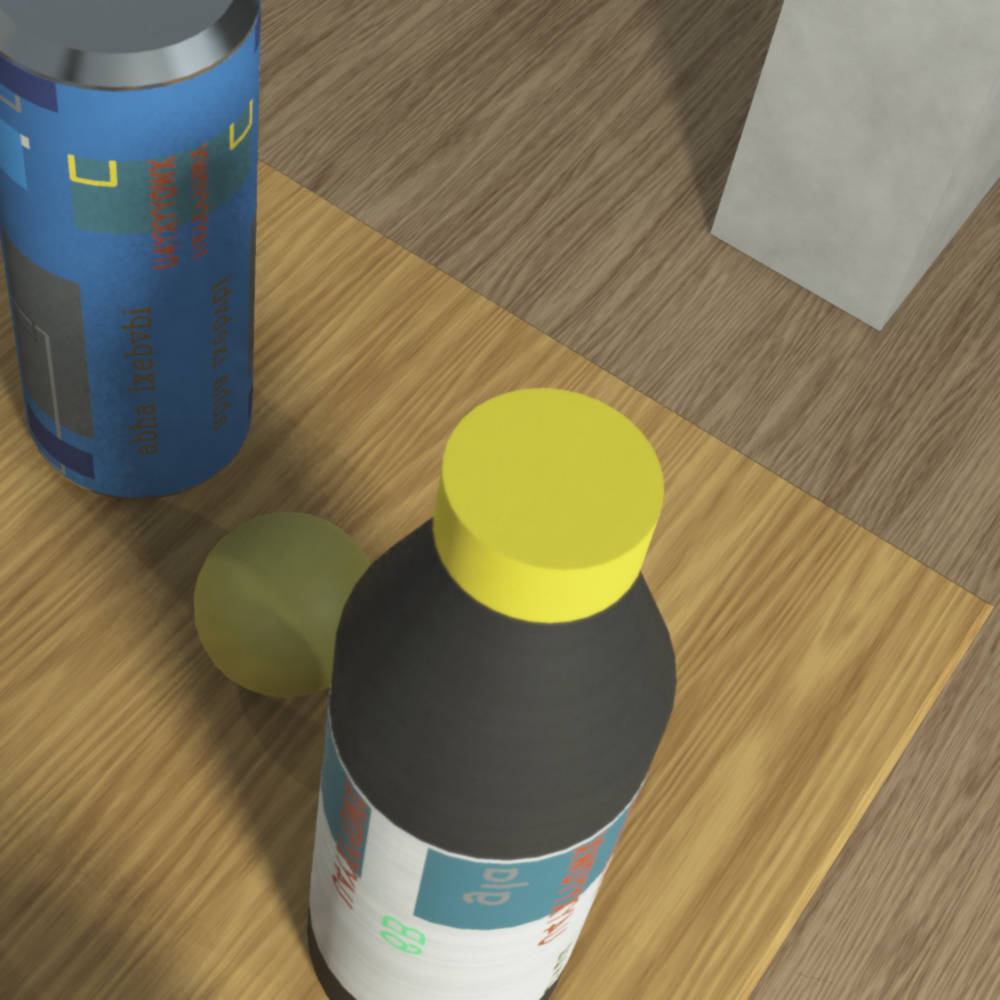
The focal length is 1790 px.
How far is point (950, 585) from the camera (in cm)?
43.5
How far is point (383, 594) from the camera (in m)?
0.27
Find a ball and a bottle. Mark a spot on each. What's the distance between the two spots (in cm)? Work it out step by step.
Ball: at (277, 601), depth ≈ 36.6 cm
Bottle: at (492, 711), depth ≈ 25.4 cm
Offset in the image plane ≈ 4.5 cm
Depth offset = 36.6 - 25.4 = 11.2 cm
Distance = √(offset in the image plane² + depth offset²) = √(4.5² + 11.2²) = 12.1 cm
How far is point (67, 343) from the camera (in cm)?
37.2
